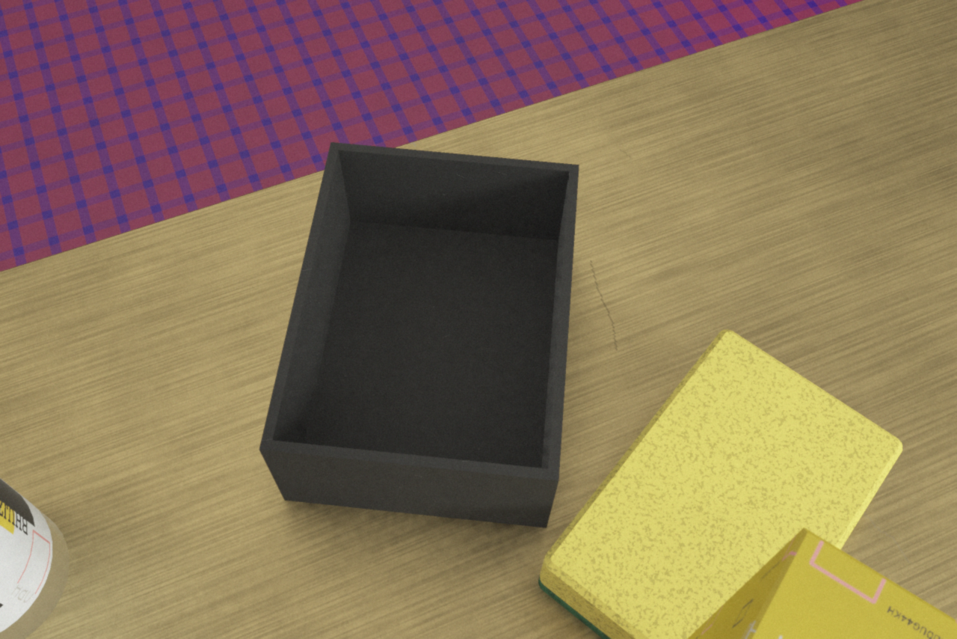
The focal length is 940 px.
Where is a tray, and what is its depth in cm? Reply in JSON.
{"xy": [428, 337], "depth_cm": 35.5}
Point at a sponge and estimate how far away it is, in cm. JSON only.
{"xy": [715, 495], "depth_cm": 29.9}
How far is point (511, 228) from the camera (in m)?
0.374
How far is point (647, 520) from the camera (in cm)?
29.5
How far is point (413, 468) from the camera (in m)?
0.285
